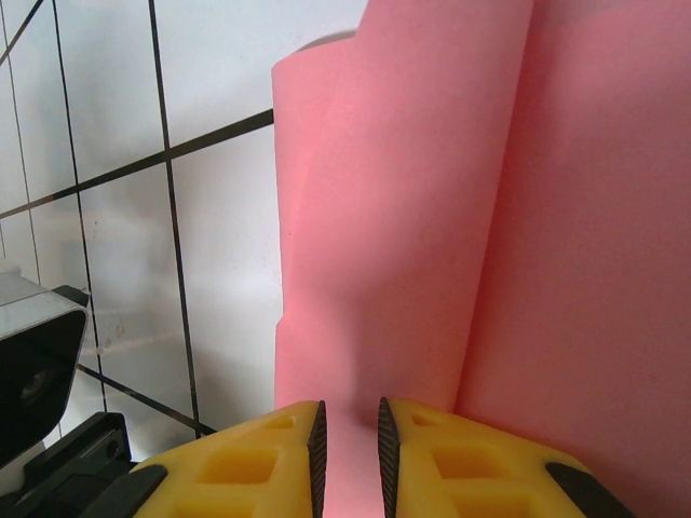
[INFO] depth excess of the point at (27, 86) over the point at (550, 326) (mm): 184
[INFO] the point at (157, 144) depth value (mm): 155
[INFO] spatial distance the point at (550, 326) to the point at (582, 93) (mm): 37
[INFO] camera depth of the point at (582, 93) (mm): 64
